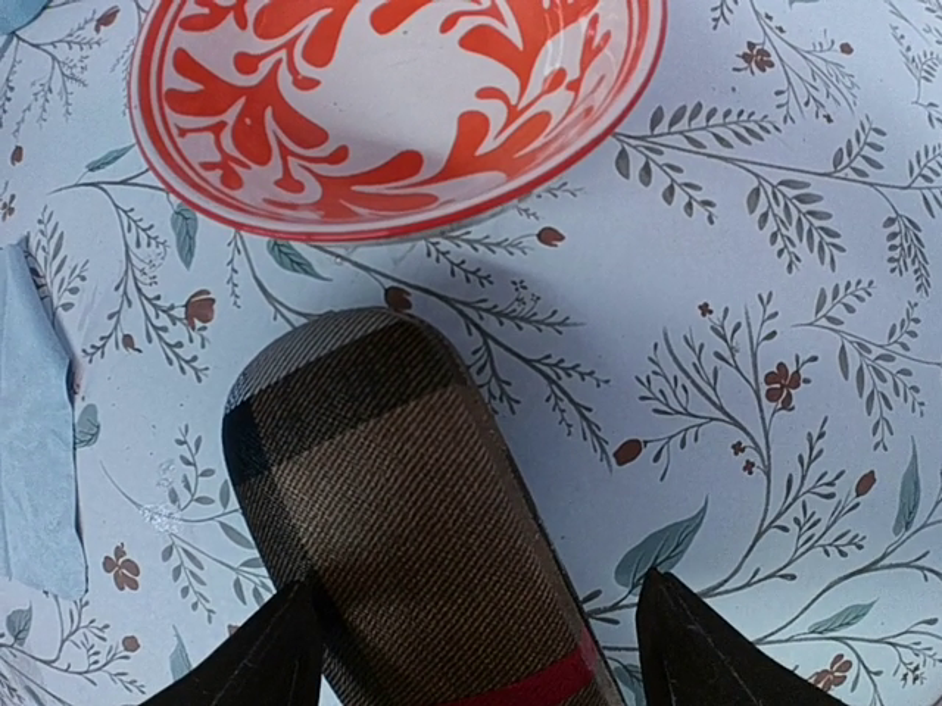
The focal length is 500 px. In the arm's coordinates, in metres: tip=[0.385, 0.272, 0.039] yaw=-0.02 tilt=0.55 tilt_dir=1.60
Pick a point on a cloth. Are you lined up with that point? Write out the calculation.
Cloth: at (44, 368)
Going straight down, the gripper lands at: (480, 606)
Error right in the picture ≈ -0.156 m
Error up in the picture ≈ 0.054 m
Picture right, in the arm's axes = (cos(yaw), sin(yaw)) = (cos(-0.02), sin(-0.02)) = (1.000, -0.020)
Picture up, in the arm's axes = (-sin(yaw), cos(yaw)) = (0.020, 1.000)
Move = error right × picture right + error up × picture up = -0.156 × (1.000, -0.020) + 0.054 × (0.020, 1.000) = (-0.155, 0.057) m
Target = tip + move = (0.385, 0.272) + (-0.155, 0.057) = (0.230, 0.329) m
Distance to move = √((-0.155)² + 0.057²) = 0.165 m
Lined up (within 0.02 m)? 0.165 ≥ 0.02, so no
